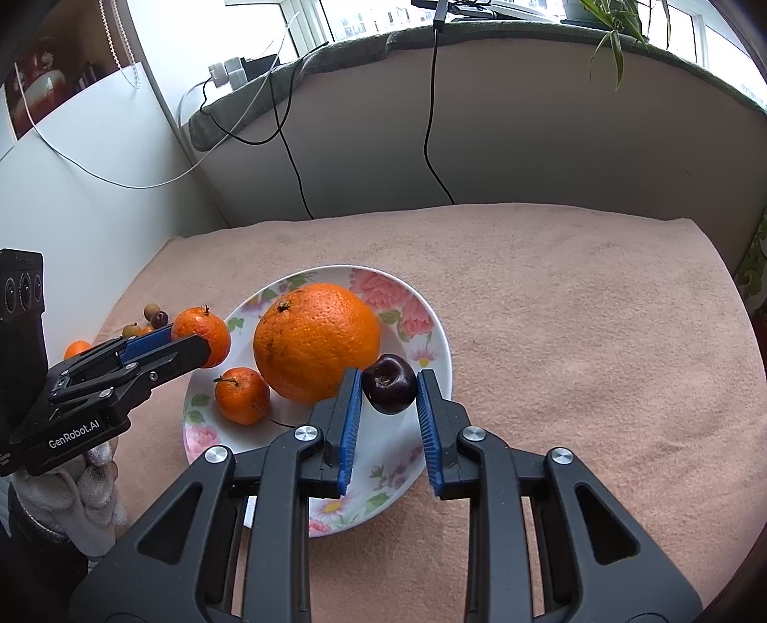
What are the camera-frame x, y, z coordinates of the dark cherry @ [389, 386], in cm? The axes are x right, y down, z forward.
[0.2, 3.2, 11.0]
